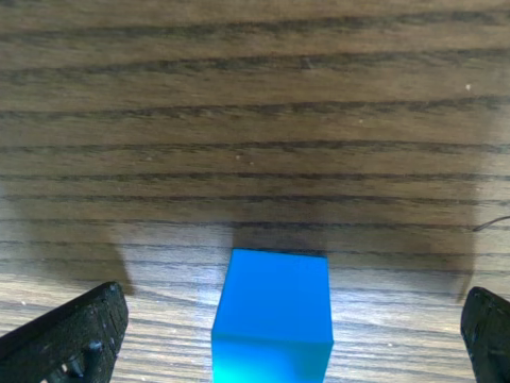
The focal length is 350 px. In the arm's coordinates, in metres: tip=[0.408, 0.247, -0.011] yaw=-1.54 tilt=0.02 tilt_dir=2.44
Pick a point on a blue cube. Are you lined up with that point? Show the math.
Blue cube: pixel (273, 333)
Going straight down, the gripper lands at: (293, 292)
Offset right in the picture ≈ -0.004 m
Offset up in the picture ≈ 0.014 m (measured parallel to the ground, though from here the point appears below the landing spot)
Picture right, in the arm's axes = (cos(yaw), sin(yaw)) = (cos(-1.54), sin(-1.54)) = (0.031, -1.000)
Picture up, in the arm's axes = (-sin(yaw), cos(yaw)) = (1.000, 0.031)
Move = offset right × picture right + offset up × picture up = -0.004 × (0.031, -1.000) + 0.014 × (1.000, 0.031) = (0.014, 0.004) m
New position = tip + move = (0.408, 0.247) + (0.014, 0.004) = (0.422, 0.251) m
Length of the move = √(0.014² + 0.004²) = 0.015 m
Lined up (within 0.02 m)? 0.015 < 0.02, so yes
